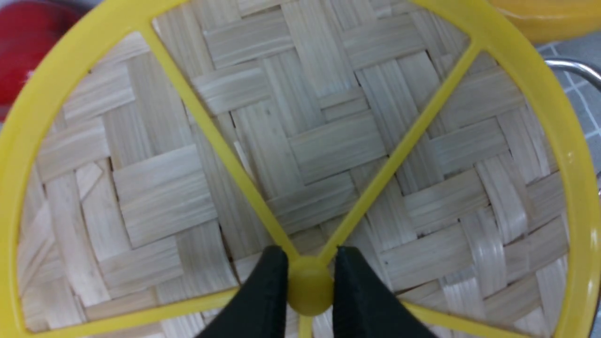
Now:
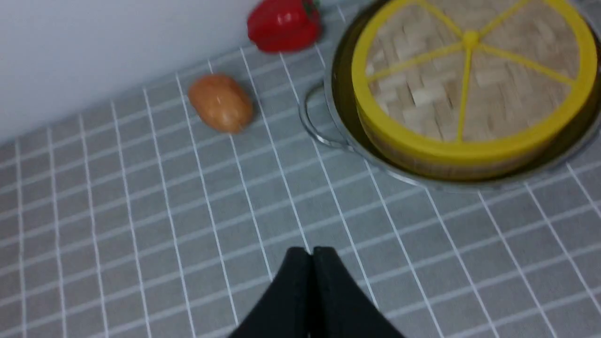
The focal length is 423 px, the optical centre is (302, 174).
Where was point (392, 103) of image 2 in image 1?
out of view
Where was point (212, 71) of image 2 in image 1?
out of view
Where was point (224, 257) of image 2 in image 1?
out of view
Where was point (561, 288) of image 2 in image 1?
out of view
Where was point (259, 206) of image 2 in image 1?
out of view
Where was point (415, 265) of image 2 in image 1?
out of view
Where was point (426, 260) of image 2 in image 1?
out of view
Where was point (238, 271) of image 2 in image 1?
out of view
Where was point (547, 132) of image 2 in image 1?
out of view
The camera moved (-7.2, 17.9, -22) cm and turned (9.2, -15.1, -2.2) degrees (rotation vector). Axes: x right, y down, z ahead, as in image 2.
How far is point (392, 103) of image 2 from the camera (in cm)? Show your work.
Same point in image 1: out of view, so can't triangulate
Depth by eye: about 40.0 cm
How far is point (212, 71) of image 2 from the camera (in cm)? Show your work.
Same point in image 1: out of view, so can't triangulate
Depth by eye: about 56.7 cm
